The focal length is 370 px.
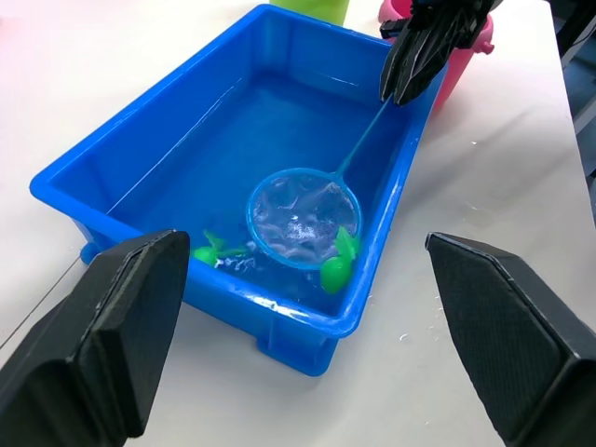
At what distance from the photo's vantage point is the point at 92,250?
0.801 ft

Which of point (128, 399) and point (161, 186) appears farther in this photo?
point (161, 186)

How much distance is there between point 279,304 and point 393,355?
0.113 metres

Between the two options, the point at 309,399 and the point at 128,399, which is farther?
the point at 309,399

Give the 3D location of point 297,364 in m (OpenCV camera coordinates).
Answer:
(0.002, 0.088, 0.224)

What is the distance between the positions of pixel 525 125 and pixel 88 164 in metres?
0.449

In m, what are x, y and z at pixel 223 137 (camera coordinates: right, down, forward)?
(-0.067, -0.079, 0.345)

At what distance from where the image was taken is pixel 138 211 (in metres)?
0.275

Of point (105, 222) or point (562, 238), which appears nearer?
point (105, 222)

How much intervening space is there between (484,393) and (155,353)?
68 millimetres

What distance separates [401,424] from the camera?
0.216 metres

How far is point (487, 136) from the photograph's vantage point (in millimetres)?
399

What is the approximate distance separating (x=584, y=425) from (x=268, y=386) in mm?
190

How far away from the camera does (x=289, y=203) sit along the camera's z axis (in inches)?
8.85

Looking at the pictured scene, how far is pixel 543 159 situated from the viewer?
38.3 cm

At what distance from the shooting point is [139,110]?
0.255 metres

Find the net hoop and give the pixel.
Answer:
(304,216)

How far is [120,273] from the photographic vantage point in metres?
0.068
